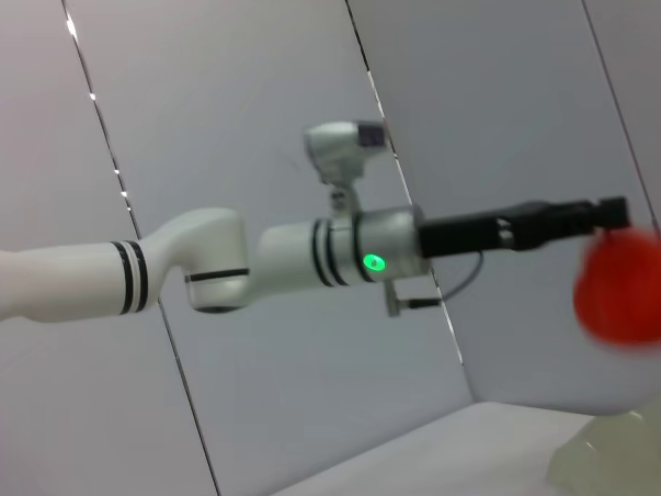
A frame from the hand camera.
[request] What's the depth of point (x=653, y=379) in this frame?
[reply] About 28.4 in.
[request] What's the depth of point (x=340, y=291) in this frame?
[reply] About 38.6 in.
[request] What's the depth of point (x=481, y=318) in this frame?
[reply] About 38.1 in.
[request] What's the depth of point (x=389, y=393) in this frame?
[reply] About 38.8 in.
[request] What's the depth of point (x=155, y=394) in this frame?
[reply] About 34.3 in.
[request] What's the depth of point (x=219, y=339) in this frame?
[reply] About 35.8 in.
